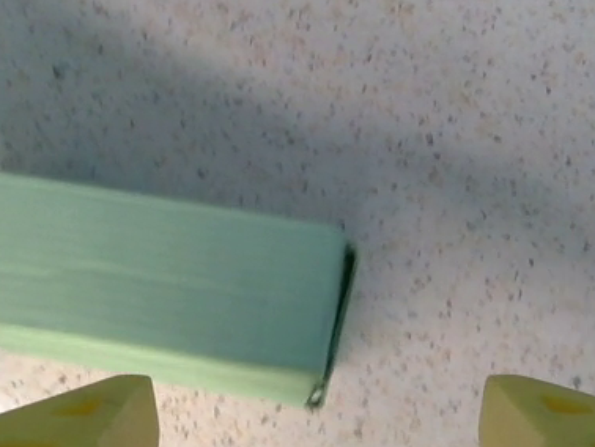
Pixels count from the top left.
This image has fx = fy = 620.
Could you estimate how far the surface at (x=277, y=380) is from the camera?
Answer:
139 mm
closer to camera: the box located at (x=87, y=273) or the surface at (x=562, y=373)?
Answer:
The box located at (x=87, y=273)
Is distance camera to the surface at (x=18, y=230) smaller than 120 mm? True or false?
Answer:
False
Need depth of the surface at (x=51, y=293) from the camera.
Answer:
147 mm
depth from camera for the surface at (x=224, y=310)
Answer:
144 mm
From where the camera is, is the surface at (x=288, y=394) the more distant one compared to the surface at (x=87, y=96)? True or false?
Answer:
False
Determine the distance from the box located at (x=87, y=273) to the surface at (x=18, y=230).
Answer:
22 mm
